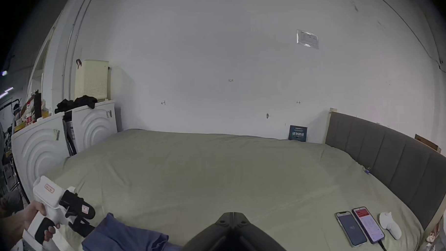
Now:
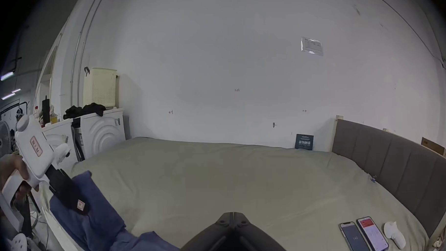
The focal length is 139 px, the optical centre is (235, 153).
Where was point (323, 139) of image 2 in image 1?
[317, 131]
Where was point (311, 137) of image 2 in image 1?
[305, 128]
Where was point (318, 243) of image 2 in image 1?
[315, 232]
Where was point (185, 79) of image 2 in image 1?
[178, 69]
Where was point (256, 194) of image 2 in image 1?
[252, 184]
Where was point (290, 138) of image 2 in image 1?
[283, 130]
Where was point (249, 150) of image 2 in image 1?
[243, 141]
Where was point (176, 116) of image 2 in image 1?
[168, 108]
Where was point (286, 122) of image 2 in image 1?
[280, 114]
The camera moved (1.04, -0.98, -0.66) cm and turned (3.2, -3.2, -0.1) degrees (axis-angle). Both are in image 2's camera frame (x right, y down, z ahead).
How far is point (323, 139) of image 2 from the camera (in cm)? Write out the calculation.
Match in image 1: (317, 131)
Lens distortion: too large to triangulate
Depth by eye ≈ 115.8 cm
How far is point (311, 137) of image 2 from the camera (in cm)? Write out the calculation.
Match in image 1: (305, 128)
Lens distortion: too large to triangulate
Depth by eye ≈ 116.4 cm
